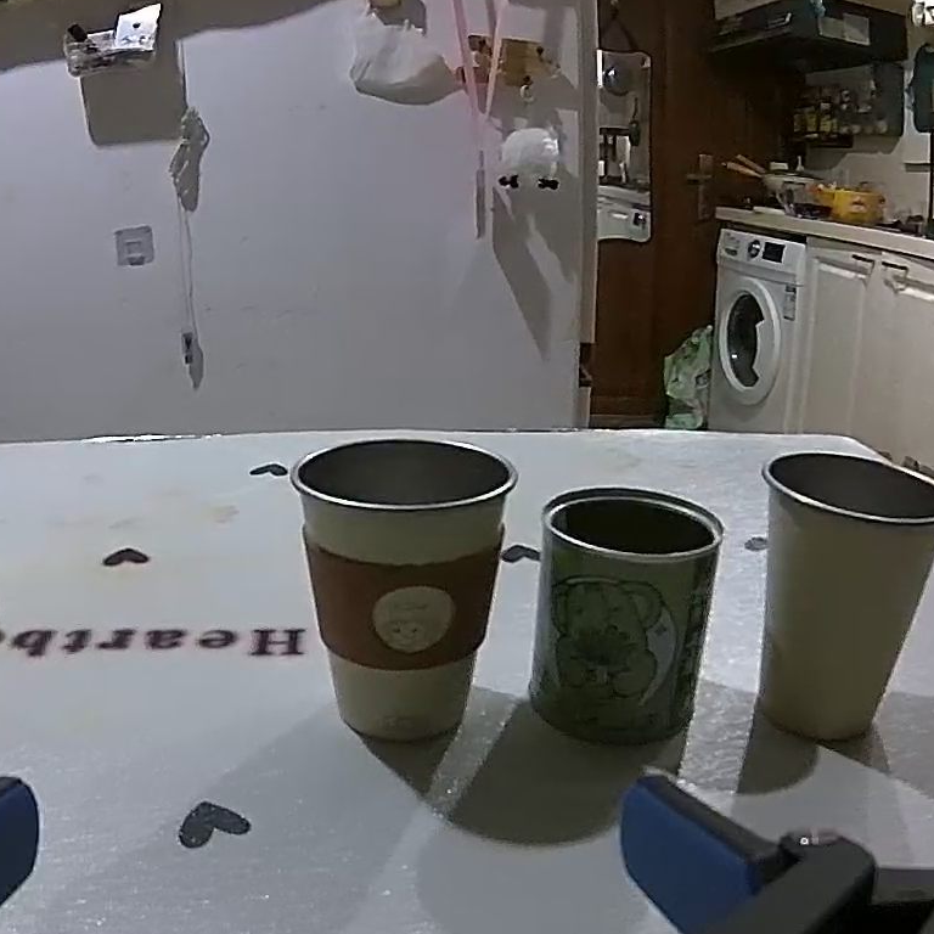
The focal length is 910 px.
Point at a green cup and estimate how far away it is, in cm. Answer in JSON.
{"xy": [624, 558], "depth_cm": 31.1}
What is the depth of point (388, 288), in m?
1.266
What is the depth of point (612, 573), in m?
0.315
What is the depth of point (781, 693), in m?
0.337
